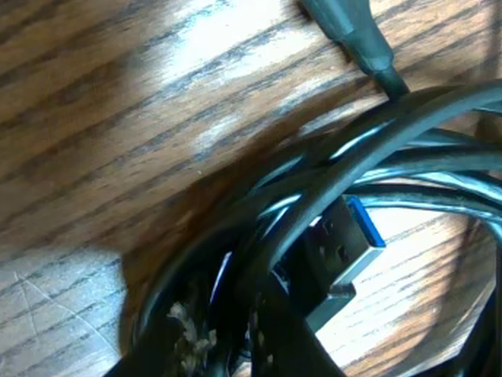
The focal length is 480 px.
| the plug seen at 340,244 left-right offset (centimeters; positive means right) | 2.1 |
